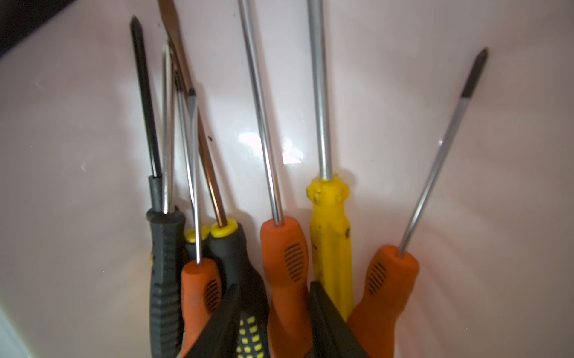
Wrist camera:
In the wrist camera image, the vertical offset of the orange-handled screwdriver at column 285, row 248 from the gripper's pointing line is 2 cm up.
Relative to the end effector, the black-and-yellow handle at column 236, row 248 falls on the left.
